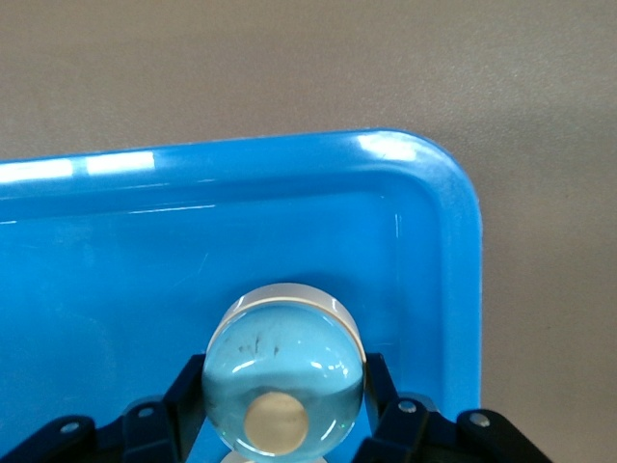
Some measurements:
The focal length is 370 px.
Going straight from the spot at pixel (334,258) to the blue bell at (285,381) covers 6.2 cm.
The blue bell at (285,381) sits 11.7 cm from the camera.
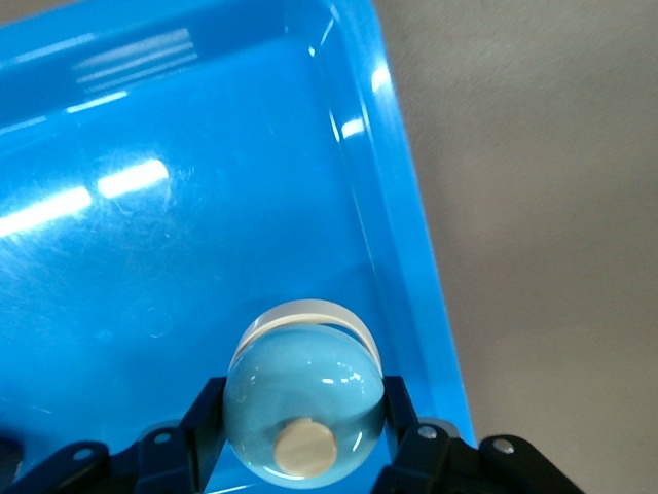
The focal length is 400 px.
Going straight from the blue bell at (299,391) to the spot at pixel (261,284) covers 8.3 cm.
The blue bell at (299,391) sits 12.3 cm from the camera.
